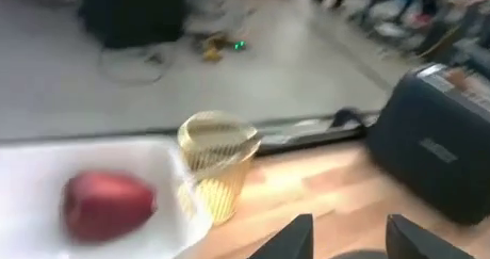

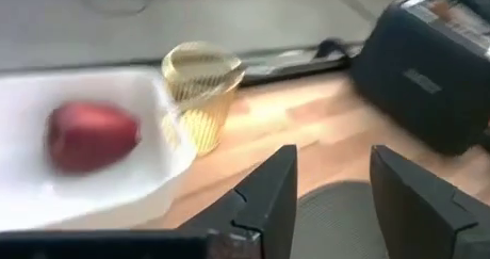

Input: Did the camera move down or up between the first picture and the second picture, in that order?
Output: down
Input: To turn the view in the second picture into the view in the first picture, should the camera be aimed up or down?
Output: up
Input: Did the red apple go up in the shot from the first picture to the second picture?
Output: yes
